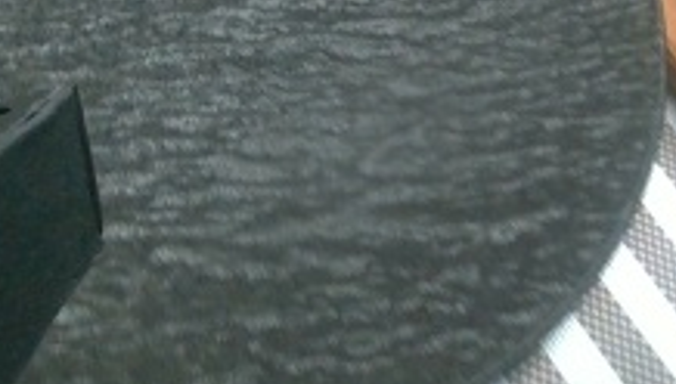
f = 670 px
The striped placemat @ <662, 370> lies at roughly 14.6 centimeters from the camera.
The plate @ <243, 91> lies at roughly 15.0 centimeters from the camera.
The spot at <417, 255> lies at roughly 13.3 centimeters from the camera.
